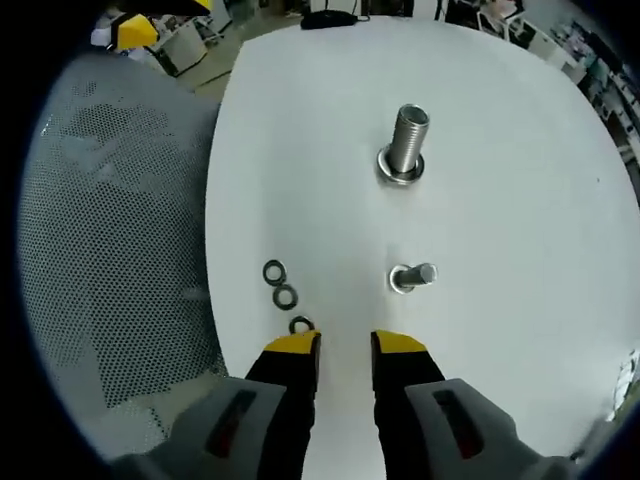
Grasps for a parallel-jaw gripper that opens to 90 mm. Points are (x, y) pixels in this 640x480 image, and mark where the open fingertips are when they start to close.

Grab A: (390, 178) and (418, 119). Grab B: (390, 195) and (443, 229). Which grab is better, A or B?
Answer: A

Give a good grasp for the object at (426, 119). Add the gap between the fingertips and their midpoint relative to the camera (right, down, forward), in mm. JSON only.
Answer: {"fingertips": [[376, 135], [434, 158]], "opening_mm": 42, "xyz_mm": [48, -63, 126]}

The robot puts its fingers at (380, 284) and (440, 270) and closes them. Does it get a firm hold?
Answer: Yes

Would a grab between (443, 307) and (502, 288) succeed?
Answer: No

